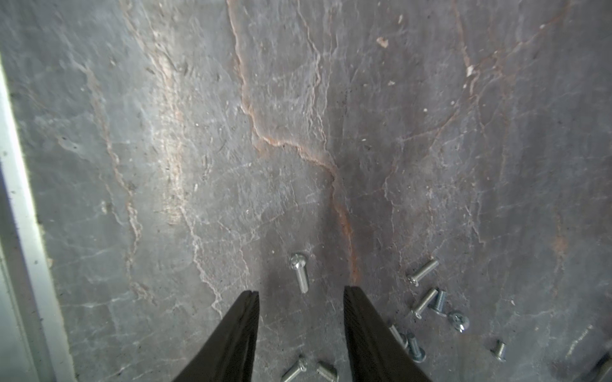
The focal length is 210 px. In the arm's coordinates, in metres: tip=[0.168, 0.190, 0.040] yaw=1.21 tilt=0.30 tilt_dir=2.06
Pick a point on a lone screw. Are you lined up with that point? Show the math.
Lone screw: pixel (300, 272)
Going straight down, the gripper lands at: (291, 262)
Offset right in the picture ≈ 0.006 m
Offset up in the picture ≈ -0.008 m
Picture right, in the arm's axes = (cos(yaw), sin(yaw)) = (cos(1.21), sin(1.21)) = (0.353, 0.936)
Picture up, in the arm's axes = (-sin(yaw), cos(yaw)) = (-0.936, 0.353)
Move = offset right × picture right + offset up × picture up = 0.006 × (0.353, 0.936) + (-0.008) × (-0.936, 0.353) = (0.010, 0.003) m
New position = tip + move = (0.168, 0.190) + (0.010, 0.003) = (0.178, 0.193) m
Distance to move = √(0.010² + 0.003²) = 0.010 m
Lined up (within 0.02 m)? 0.010 < 0.02, so yes
